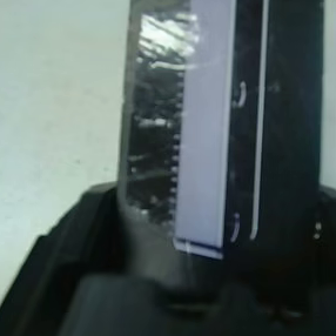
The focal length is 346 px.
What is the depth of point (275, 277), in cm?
9.4
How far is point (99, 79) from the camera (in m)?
0.160
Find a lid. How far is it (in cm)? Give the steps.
Pixel: (218, 100)
Edges: (124, 112), (320, 117)
Span in the image = √((320 − 124)² + (117 − 112)²) = 196 px
True span ≈ 5.9 cm
Depth = focal length × true span ÷ span in the image = 346 × 5.9 ÷ 196 = 10.4 cm
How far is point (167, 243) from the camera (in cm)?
9.6
